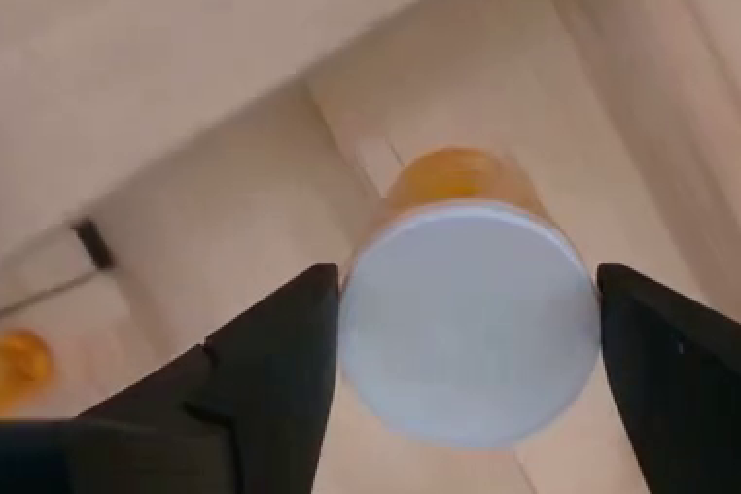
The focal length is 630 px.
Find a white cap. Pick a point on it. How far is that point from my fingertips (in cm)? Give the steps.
Where the fingertips would meet: pixel (476, 287), depth ≈ 10.9 cm
White cap: pixel (467, 325), depth ≈ 11.0 cm
Ahead = object depth - fingertip depth = 11.0 - 10.9 = 0.1 cm
Right of the fingertips ≈ -0.1 cm
Down from the fingertips ≈ 0.7 cm
Total distance = sqrt(ahead^2 + right^2 + down^2) = sqrt(0.1^2 + (-0.1)^2 + 0.7^2) = 0.7 cm
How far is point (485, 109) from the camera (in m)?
0.29
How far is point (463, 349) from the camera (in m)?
0.11
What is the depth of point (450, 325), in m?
0.11
